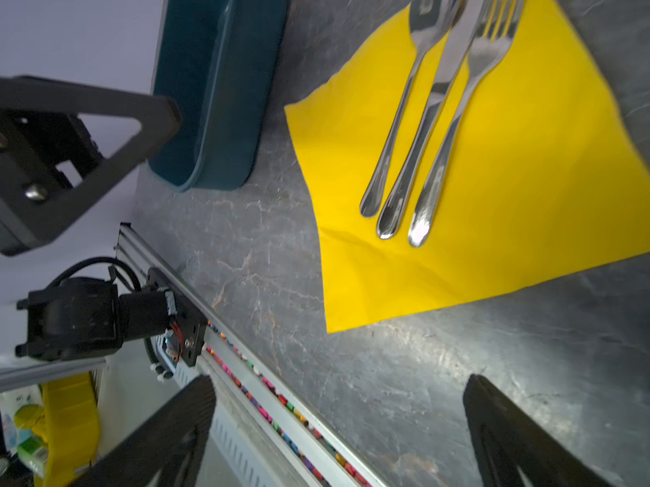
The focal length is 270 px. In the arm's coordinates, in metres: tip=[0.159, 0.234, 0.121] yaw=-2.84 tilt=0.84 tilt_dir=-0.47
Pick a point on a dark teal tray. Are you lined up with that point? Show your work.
Dark teal tray: at (202, 82)
Where the gripper would land if it went straight down: (440, 326)
Error right in the picture: about -0.304 m
Error up in the picture: about 0.265 m
Picture right, in the arm's axes = (cos(yaw), sin(yaw)) = (cos(-2.84), sin(-2.84)) = (-0.955, -0.297)
Picture up, in the arm's axes = (-sin(yaw), cos(yaw)) = (0.297, -0.955)
Move = error right * picture right + error up * picture up = -0.304 * (-0.955, -0.297) + 0.265 * (0.297, -0.955) = (0.369, -0.163) m
Goal = tip + move = (0.159, 0.234) + (0.369, -0.163) = (0.528, 0.071) m
Distance to move = sqrt(0.369^2 + (-0.163)^2) = 0.403 m
Lined up (within 0.02 m)? 0.403 >= 0.02, so no
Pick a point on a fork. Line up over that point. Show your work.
Fork: at (495, 34)
Where the gripper would land if it went straight down: (440, 326)
Error right in the picture: about 0.040 m
Error up in the picture: about 0.169 m
Picture right, in the arm's axes = (cos(yaw), sin(yaw)) = (cos(-2.84), sin(-2.84)) = (-0.955, -0.297)
Picture up, in the arm's axes = (-sin(yaw), cos(yaw)) = (0.297, -0.955)
Move = error right * picture right + error up * picture up = 0.040 * (-0.955, -0.297) + 0.169 * (0.297, -0.955) = (0.012, -0.173) m
Goal = tip + move = (0.159, 0.234) + (0.012, -0.173) = (0.171, 0.061) m
Distance to move = sqrt(0.012^2 + (-0.173)^2) = 0.173 m
Lined up already (within 0.02 m)? 0.173 >= 0.02, so no
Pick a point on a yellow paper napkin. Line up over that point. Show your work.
Yellow paper napkin: at (555, 203)
Where the gripper would land if it went straight down: (440, 326)
Error right in the picture: about 0.063 m
Error up in the picture: about 0.069 m
Picture right, in the arm's axes = (cos(yaw), sin(yaw)) = (cos(-2.84), sin(-2.84)) = (-0.955, -0.297)
Picture up, in the arm's axes = (-sin(yaw), cos(yaw)) = (0.297, -0.955)
Move = error right * picture right + error up * picture up = 0.063 * (-0.955, -0.297) + 0.069 * (0.297, -0.955) = (-0.040, -0.085) m
Goal = tip + move = (0.159, 0.234) + (-0.040, -0.085) = (0.119, 0.149) m
Distance to move = sqrt((-0.040)^2 + (-0.085)^2) = 0.094 m
Lined up already (within 0.02 m)? 0.094 >= 0.02, so no
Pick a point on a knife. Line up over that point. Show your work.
Knife: at (462, 31)
Where the gripper would land if it went straight down: (440, 326)
Error right in the picture: about 0.021 m
Error up in the picture: about 0.180 m
Picture right, in the arm's axes = (cos(yaw), sin(yaw)) = (cos(-2.84), sin(-2.84)) = (-0.955, -0.297)
Picture up, in the arm's axes = (-sin(yaw), cos(yaw)) = (0.297, -0.955)
Move = error right * picture right + error up * picture up = 0.021 * (-0.955, -0.297) + 0.180 * (0.297, -0.955) = (0.033, -0.178) m
Goal = tip + move = (0.159, 0.234) + (0.033, -0.178) = (0.192, 0.056) m
Distance to move = sqrt(0.033^2 + (-0.178)^2) = 0.181 m
Lined up already (within 0.02 m)? 0.181 >= 0.02, so no
